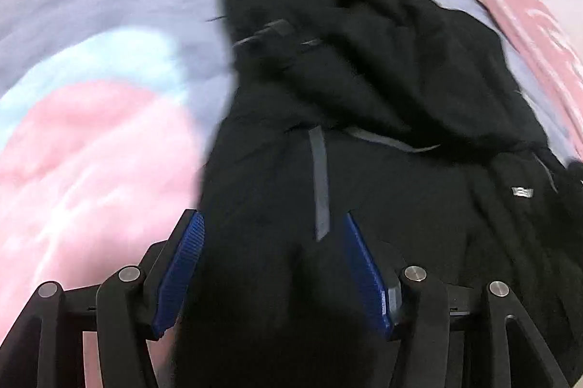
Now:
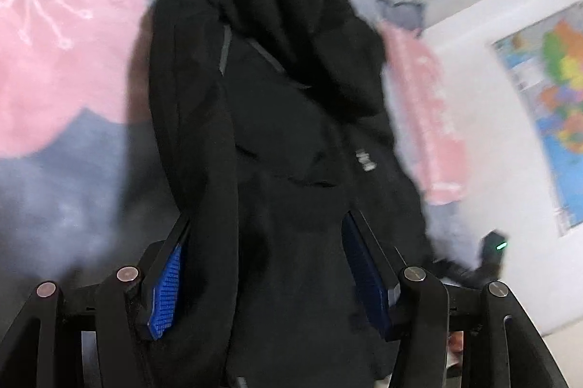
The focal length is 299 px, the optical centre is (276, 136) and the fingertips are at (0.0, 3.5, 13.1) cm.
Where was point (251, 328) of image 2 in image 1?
out of view
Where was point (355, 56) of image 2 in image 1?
[475, 87]
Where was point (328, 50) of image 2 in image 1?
[444, 103]
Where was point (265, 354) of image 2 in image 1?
out of view
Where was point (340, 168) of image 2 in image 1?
[494, 233]
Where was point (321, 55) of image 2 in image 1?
[439, 117]
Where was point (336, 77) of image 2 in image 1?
[464, 133]
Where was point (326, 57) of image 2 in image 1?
[445, 117]
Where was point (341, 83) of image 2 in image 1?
[473, 136]
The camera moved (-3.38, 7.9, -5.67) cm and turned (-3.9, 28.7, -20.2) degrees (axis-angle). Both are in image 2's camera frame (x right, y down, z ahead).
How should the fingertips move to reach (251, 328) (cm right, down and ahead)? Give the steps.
Match in image 1: out of view, so can't triangulate
Estimated depth: about 14.4 cm
Right of the camera: about -1.4 cm
Down from the camera: about 10.9 cm
From the fingertips = (right, down, depth) - fingertips = (-1.4, 10.9, 14.4) - (0.0, 3.5, 13.1) = (-1.4, 7.4, 1.3) cm
Between the fingers? no
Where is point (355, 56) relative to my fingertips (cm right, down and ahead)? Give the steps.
Match in image 1: (475, 87)
Lens distortion: too large to triangulate
Estimated depth: about 34.0 cm
Right of the camera: about 9.5 cm
Down from the camera: about -9.5 cm
From the fingertips = (right, down, depth) - fingertips = (9.5, -9.5, 34.0) - (0.0, 3.5, 13.1) = (9.5, -13.0, 20.9) cm
Between the fingers? no
